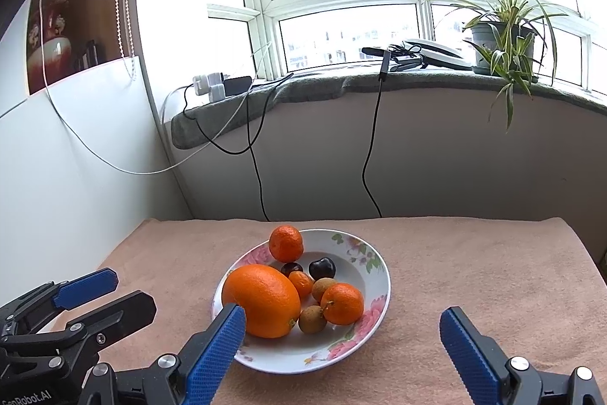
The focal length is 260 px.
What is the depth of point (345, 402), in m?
0.178
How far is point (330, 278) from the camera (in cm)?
25.6
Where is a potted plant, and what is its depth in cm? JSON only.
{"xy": [506, 46], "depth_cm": 23.2}
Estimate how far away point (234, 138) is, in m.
0.481
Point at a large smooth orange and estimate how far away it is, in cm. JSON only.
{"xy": [266, 294], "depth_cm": 20.7}
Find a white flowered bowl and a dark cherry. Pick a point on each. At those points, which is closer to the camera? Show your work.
White flowered bowl: pixel (300, 352), depth ≈ 20.9 cm
Dark cherry: pixel (323, 267), depth ≈ 27.5 cm
Comparison: 20.9 < 27.5
Closer: white flowered bowl
